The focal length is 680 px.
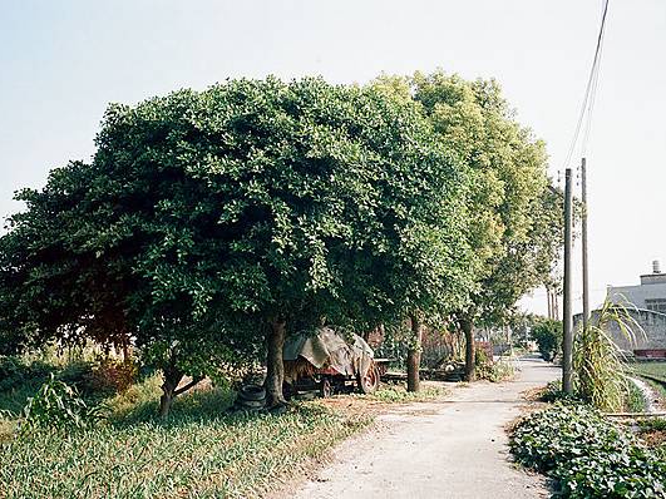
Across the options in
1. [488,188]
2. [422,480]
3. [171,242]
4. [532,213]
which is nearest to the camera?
[422,480]

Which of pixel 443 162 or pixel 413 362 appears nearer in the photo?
pixel 443 162

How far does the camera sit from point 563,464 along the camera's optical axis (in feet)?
28.9

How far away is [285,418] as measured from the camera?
43.1 feet

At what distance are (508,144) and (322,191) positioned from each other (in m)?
15.2

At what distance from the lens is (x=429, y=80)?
2662 centimetres

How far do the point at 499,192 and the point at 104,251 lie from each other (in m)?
15.6

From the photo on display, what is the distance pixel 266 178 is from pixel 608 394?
1006cm

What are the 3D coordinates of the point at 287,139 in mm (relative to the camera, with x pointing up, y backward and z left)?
(2027, -12588, 834)

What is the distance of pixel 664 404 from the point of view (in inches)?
734

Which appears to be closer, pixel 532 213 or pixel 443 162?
pixel 443 162

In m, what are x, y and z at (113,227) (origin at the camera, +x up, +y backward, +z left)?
(0.39, -11.94, 3.85)

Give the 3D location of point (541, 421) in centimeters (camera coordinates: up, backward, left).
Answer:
(-313, -1239, -377)

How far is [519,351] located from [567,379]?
53699 millimetres

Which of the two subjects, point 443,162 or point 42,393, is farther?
point 443,162

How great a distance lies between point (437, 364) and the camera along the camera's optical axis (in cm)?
3291

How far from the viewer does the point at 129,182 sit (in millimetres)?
12585

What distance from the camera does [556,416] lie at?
42.0ft

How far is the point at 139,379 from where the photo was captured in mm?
22163

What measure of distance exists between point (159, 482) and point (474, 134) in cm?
1909

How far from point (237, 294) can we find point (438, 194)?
4.90 m

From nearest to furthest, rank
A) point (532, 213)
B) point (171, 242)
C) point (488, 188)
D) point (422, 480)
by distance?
1. point (422, 480)
2. point (171, 242)
3. point (488, 188)
4. point (532, 213)

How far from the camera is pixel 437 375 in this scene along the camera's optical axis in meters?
31.5
